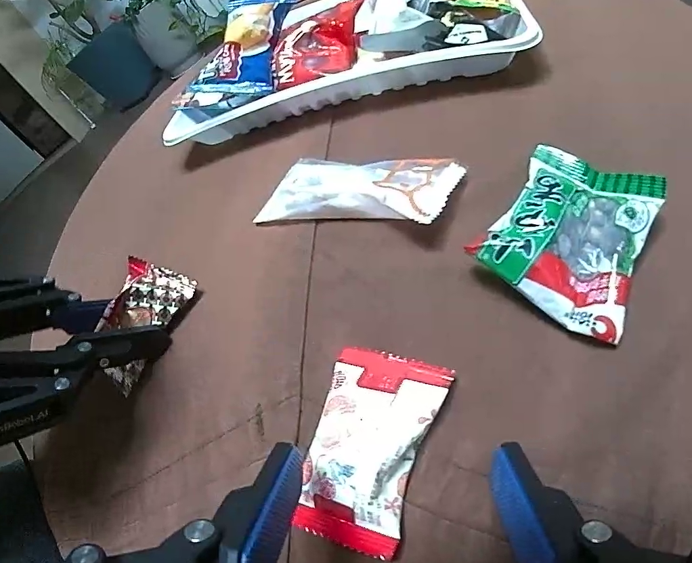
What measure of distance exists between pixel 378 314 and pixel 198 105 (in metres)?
0.23

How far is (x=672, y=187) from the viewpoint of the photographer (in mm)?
145

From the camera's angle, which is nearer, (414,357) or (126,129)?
(414,357)

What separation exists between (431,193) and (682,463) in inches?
5.74

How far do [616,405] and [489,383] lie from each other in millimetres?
46

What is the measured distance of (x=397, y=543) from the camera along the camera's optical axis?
0.376ft

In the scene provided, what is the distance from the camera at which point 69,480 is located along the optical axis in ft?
0.65

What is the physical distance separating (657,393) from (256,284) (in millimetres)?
183

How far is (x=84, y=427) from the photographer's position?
212mm

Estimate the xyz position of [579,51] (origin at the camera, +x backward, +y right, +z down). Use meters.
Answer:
(-0.222, 0.152, -0.168)

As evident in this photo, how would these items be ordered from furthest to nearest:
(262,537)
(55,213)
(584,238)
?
1. (55,213)
2. (584,238)
3. (262,537)

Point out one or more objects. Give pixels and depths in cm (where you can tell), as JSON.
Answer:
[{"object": "white tray", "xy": [393, 78], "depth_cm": 24.3}, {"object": "clear white packet", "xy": [359, 190]}]

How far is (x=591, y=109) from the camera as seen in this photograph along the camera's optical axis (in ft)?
0.62

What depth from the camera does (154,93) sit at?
7.394 feet

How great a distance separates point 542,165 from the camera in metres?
0.17

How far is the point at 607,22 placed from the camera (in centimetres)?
23.6

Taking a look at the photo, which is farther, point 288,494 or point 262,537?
point 288,494

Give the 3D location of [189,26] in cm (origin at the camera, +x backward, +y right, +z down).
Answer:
(-193.1, -91.5, -148.1)
